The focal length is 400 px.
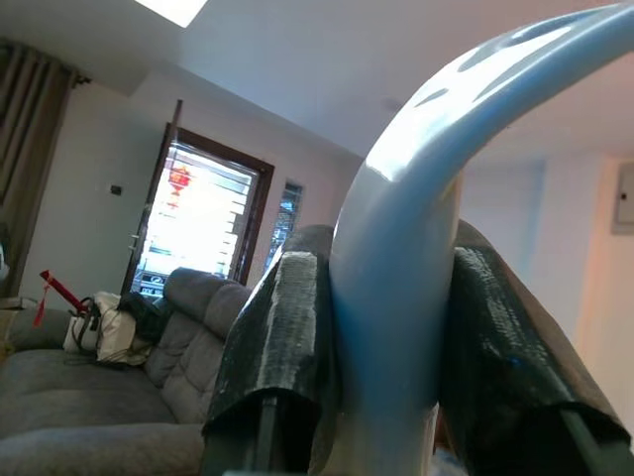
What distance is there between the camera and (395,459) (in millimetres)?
78

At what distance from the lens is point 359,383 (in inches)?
2.80

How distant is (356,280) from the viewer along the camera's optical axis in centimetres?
6.5

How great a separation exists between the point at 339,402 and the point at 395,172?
4.2cm

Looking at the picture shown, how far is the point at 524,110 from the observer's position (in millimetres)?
59

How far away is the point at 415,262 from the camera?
0.205 feet

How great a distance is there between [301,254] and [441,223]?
0.026 metres

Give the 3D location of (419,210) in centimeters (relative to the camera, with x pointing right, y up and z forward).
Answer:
(1.5, 0.3, 6.0)

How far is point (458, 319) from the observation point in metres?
0.065

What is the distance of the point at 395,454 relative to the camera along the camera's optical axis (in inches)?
3.04

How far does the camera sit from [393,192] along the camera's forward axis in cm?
6.1

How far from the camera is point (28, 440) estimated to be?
2.807 ft

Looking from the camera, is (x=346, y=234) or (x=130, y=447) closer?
(x=346, y=234)

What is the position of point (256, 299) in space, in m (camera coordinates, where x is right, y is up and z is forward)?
(-0.010, -0.011, 0.067)

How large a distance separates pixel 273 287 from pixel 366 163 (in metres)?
0.027

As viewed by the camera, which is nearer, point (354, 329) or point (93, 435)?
point (354, 329)

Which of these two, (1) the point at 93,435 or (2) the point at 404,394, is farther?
(1) the point at 93,435

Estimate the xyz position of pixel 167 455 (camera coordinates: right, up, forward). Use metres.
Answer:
(-0.338, -0.508, 0.904)

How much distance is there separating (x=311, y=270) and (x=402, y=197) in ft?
0.068

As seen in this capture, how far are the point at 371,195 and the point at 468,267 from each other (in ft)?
0.070
